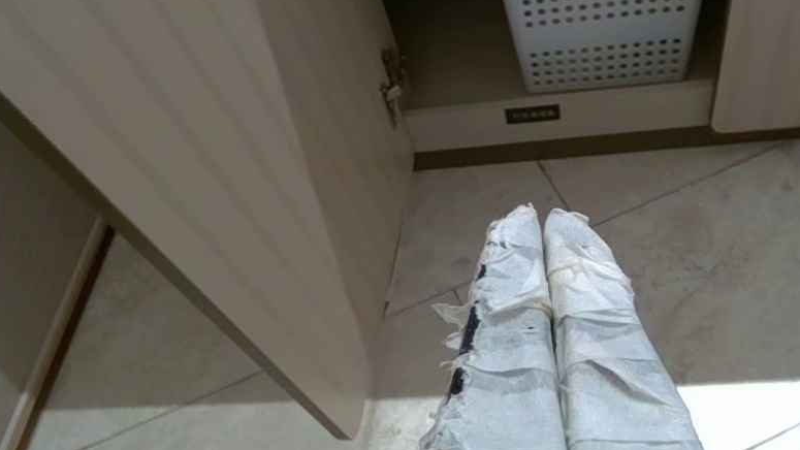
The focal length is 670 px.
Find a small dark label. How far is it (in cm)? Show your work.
Pixel: (522, 115)
Edges: (506, 116), (560, 112)
Size in the image = sqrt((560 - 506)**2 + (116 - 112)**2) = 54 px
Actual size ~ 7.1 cm
Depth = focal length * actual size / size in the image = 670 * 7.1 / 54 = 88.1 cm
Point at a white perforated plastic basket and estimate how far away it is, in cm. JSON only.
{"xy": [601, 32], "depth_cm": 84.1}
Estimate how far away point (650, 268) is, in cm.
84.4
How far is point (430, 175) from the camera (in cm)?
98.7
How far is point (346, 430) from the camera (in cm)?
70.3
